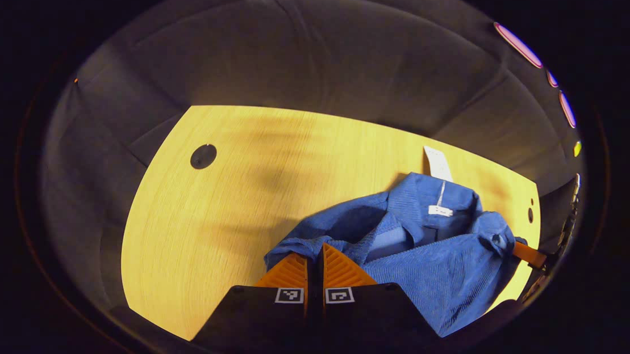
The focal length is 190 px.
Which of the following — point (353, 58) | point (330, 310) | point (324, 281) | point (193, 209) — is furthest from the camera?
point (193, 209)

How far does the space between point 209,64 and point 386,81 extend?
0.29m

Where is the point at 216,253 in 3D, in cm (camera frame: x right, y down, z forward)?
(-15.9, 13.8, 23.7)

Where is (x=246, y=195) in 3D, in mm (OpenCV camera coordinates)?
(-109, 33, 276)

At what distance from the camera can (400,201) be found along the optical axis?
0.792 feet

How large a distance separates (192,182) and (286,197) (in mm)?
184

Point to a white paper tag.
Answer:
(438, 163)

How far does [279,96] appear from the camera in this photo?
0.970 ft

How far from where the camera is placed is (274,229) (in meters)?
0.25

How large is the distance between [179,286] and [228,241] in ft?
0.53

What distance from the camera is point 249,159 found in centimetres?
30.0

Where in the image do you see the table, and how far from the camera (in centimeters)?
(221, 200), 27.1 centimeters

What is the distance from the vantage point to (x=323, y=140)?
1.042ft

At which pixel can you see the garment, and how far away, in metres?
(432,262), 0.185 metres

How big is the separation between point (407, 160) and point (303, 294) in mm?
310

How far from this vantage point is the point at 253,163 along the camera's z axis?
29.8 centimetres

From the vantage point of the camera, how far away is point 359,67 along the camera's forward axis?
21.0 cm

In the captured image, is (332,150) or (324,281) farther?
(332,150)

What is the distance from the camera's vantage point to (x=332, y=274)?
0.09m
